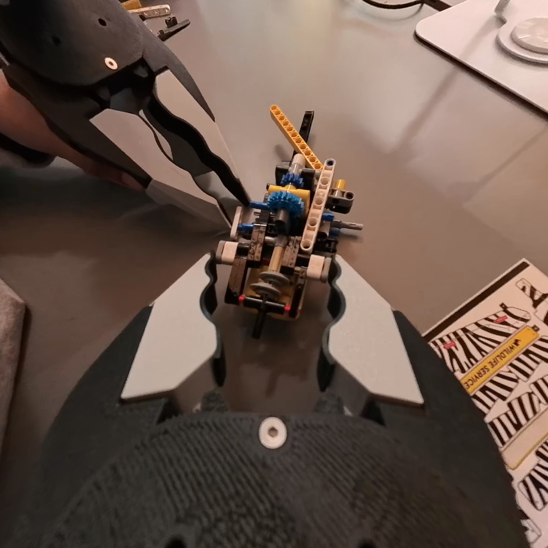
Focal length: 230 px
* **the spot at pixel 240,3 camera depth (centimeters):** 33.8
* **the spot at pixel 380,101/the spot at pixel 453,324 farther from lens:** spot at pixel 380,101
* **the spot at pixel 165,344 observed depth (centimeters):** 7.5
